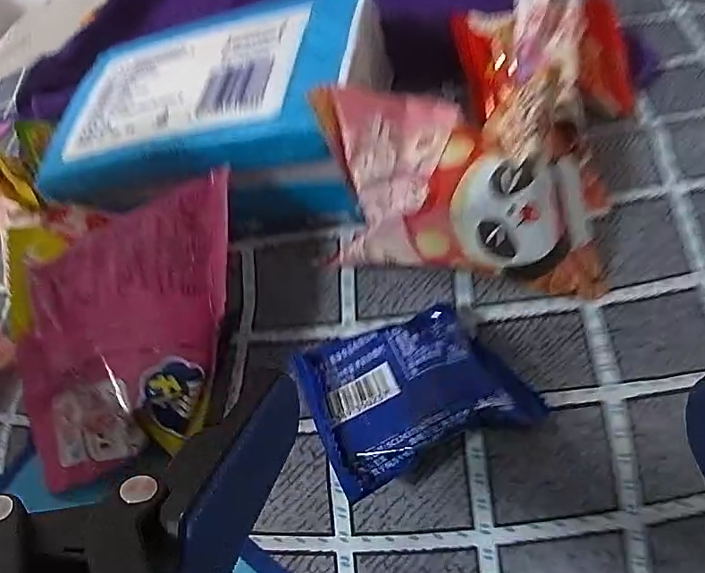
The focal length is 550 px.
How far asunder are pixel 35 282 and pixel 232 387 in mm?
87

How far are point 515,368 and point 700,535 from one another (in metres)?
0.078

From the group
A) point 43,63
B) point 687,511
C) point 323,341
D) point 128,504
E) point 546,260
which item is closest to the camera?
point 128,504

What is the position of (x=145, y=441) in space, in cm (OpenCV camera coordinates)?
(-7.5, 5.4, 18.0)

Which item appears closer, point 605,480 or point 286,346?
point 605,480

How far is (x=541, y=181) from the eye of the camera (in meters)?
0.148

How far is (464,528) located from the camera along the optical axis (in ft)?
0.482

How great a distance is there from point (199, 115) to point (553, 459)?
16.9 centimetres

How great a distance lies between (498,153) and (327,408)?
0.296 ft

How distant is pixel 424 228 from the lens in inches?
6.19

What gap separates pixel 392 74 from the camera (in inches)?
9.76

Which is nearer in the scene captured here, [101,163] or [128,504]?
[128,504]

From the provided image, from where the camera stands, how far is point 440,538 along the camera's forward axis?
0.486 feet

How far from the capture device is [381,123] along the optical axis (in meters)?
0.170

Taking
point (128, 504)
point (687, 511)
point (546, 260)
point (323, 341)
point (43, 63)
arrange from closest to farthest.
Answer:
1. point (128, 504)
2. point (687, 511)
3. point (546, 260)
4. point (323, 341)
5. point (43, 63)

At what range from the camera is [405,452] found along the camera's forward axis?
14.6 centimetres

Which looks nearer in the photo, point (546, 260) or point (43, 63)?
point (546, 260)

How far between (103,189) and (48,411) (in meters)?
0.094

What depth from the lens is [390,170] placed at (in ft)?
0.546

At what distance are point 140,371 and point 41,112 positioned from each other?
0.235 m

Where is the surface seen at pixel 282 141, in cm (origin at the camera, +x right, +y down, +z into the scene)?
(-2.5, -4.8, 18.1)

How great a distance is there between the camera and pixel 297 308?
0.680 feet

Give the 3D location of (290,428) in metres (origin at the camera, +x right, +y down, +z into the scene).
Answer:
(-0.013, 0.029, 0.110)
